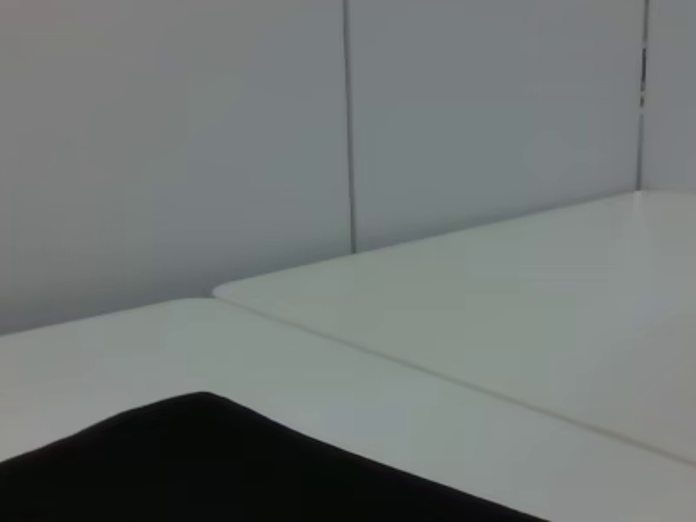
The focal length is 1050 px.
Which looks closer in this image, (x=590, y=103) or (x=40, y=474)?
(x=40, y=474)

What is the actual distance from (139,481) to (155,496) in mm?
20

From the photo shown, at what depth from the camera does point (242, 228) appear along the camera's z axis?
0.951 metres

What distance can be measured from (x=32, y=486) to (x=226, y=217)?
1.546ft

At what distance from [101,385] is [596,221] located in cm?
62.8

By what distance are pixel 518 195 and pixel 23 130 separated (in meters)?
0.543

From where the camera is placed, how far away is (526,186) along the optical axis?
45.14 inches

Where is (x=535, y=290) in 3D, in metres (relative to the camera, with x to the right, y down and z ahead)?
(0.148, 0.023, 0.838)

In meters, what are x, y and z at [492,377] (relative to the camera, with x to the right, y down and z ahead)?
(0.087, 0.071, 0.640)

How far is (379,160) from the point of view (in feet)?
3.364

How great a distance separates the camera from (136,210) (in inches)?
34.99

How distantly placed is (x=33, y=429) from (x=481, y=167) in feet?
2.089

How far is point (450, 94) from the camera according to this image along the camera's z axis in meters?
1.063

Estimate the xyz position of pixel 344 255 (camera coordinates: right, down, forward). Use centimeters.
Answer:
(-0.3, -0.5, 101.4)

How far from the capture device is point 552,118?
1.151m

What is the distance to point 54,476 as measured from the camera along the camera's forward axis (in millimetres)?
506

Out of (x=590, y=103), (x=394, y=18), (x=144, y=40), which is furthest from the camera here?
(x=590, y=103)

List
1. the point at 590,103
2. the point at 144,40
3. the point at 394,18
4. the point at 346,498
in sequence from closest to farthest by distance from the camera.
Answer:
1. the point at 346,498
2. the point at 144,40
3. the point at 394,18
4. the point at 590,103

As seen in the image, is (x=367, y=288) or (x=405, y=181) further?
(x=405, y=181)

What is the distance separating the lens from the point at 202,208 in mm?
924

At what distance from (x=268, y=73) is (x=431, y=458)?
19.97 inches

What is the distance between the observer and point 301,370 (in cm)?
66.8

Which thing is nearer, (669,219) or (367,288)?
(367,288)
